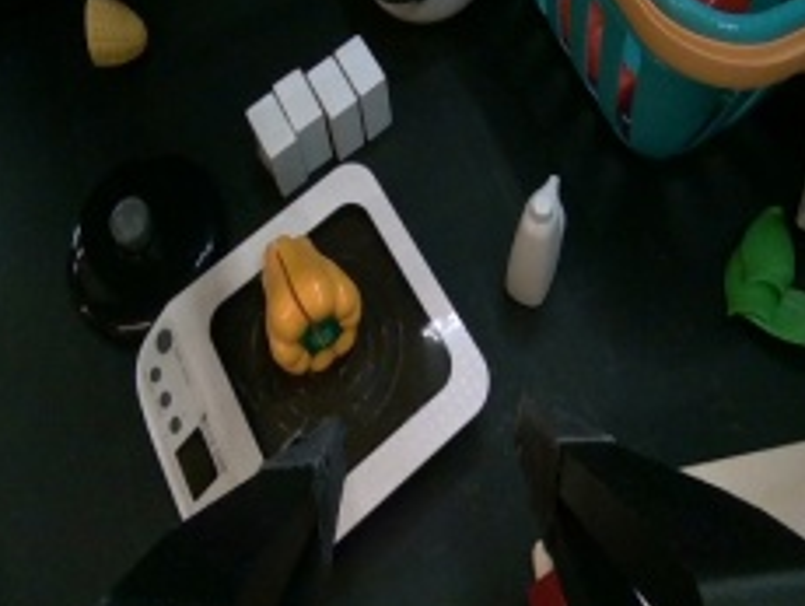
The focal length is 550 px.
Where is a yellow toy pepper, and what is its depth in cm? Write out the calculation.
Position in the image: (302, 303)
Edge pixels: (266, 307), (360, 300)
Apparent size = √((360 - 266)² + (307 - 300)²) = 94 px
True size ≈ 5.0 cm
Depth = focal length × true size / apparent size = 550 × 5.0 / 94 = 29.3 cm
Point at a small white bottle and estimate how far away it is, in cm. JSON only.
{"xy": [540, 239], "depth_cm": 31.1}
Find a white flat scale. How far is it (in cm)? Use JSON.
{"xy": [393, 376], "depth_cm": 31.9}
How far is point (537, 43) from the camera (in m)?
0.414
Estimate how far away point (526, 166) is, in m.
0.387
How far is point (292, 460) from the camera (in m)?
0.117
